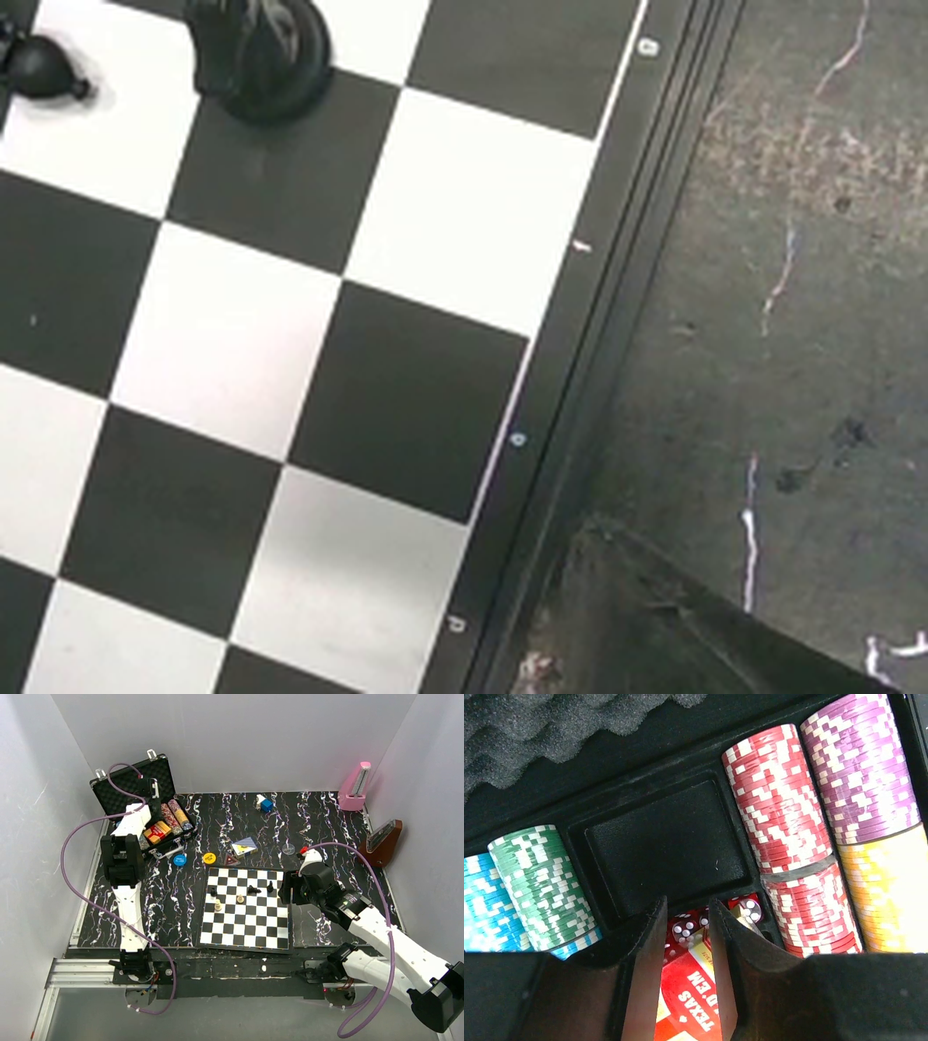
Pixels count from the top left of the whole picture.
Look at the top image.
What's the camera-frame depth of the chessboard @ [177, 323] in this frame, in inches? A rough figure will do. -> 10
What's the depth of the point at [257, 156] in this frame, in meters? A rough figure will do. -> 0.25
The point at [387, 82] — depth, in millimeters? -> 246
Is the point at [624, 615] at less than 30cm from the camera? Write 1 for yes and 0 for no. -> 1
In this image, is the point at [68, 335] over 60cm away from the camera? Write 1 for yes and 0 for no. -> 0
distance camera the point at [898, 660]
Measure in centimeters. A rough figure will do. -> 26
